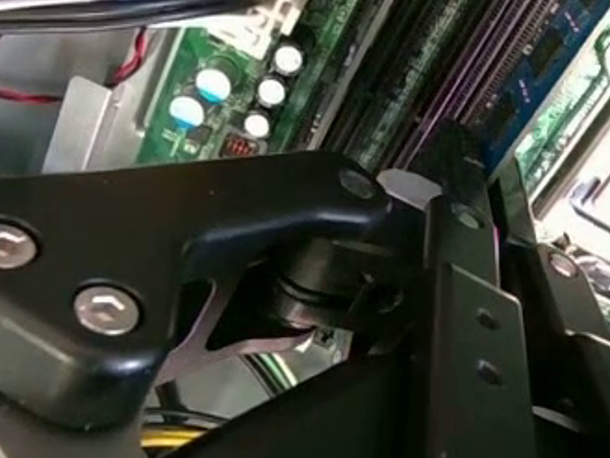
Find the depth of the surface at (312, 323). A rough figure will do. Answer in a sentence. The range from the camera to the surface at (312, 323) is 0.12 meters.
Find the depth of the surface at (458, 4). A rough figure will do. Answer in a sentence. The range from the camera to the surface at (458, 4) is 0.15 meters.
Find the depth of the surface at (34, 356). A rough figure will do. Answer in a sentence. The range from the camera to the surface at (34, 356) is 0.07 meters.
